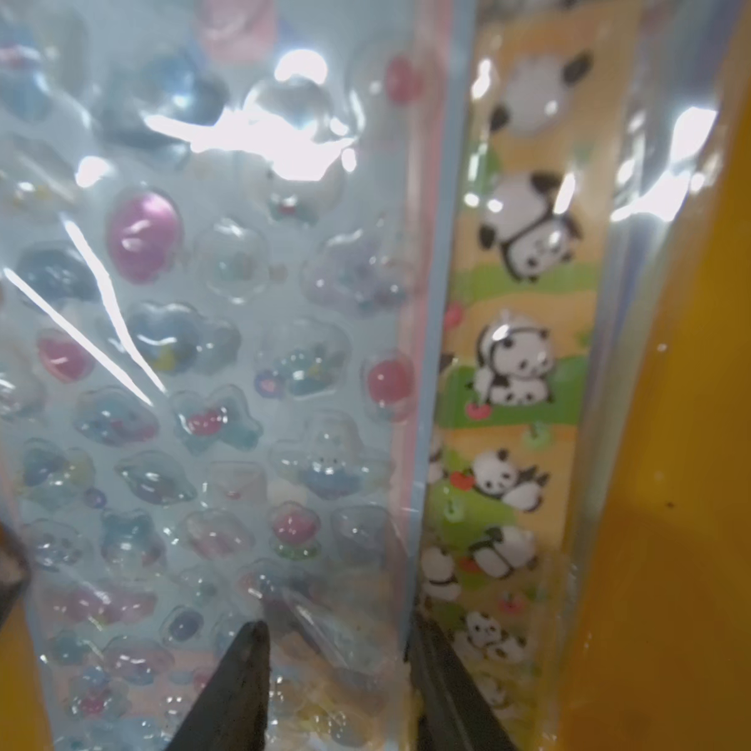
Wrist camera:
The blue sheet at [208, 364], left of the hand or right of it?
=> Looks like left.
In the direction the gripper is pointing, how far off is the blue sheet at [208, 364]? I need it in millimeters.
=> 11 millimeters along the approach axis.
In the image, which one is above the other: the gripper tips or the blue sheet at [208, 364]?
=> In the image, the blue sheet at [208, 364] is above the gripper tips.
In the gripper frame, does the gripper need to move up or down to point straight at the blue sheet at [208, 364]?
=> Shift up.
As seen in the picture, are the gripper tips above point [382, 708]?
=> Yes.
